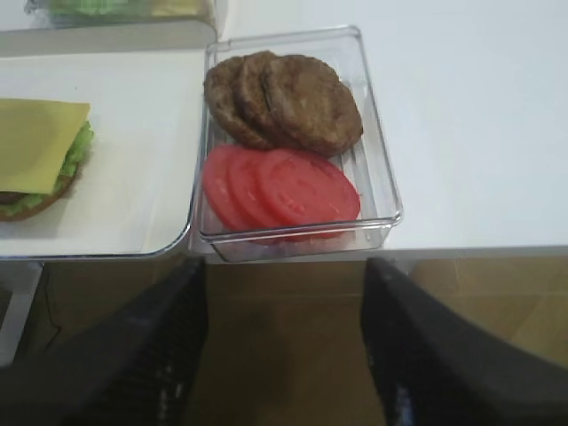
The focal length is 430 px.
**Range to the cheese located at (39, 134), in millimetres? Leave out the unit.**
340

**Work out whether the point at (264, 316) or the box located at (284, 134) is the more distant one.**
point at (264, 316)

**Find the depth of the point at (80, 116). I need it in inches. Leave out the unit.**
14.0

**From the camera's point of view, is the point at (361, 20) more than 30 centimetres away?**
yes

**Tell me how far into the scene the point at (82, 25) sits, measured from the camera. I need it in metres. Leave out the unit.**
0.437

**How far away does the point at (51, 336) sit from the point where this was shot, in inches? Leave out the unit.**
44.9

